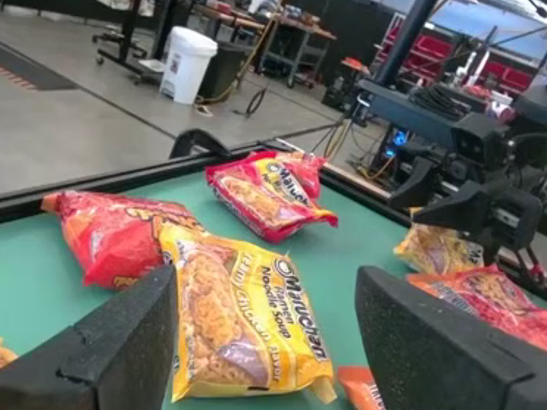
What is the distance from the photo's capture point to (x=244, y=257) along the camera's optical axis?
0.38 meters

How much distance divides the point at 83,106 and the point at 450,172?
11.323 feet

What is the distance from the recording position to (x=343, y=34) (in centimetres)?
586.6

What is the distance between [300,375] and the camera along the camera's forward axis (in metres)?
0.32

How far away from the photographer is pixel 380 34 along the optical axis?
19.046 ft

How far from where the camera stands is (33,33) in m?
4.94

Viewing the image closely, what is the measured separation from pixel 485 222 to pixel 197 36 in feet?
14.46

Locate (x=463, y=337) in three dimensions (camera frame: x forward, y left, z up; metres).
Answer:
(0.074, -0.028, -0.020)

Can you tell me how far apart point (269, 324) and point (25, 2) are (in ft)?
20.41

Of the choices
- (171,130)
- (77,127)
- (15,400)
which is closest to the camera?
(15,400)

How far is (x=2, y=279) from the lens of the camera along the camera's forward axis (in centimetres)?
31.7

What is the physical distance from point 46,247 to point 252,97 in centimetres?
505.9

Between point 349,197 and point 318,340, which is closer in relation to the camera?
point 318,340

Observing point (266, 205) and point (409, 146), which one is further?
point (409, 146)

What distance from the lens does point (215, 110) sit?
15.650 ft

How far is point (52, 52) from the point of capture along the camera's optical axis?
4.54 metres

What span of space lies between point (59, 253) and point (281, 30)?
19.183 ft

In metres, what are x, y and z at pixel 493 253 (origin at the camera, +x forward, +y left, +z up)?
(0.693, -0.302, -0.067)

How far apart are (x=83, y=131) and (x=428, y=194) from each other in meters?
2.96

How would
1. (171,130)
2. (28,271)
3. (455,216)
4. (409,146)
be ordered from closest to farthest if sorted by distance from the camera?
(28,271) → (455,216) → (409,146) → (171,130)

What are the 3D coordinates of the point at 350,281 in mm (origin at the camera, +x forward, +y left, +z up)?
(518, -80, -81)

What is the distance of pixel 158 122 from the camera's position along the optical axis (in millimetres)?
3825
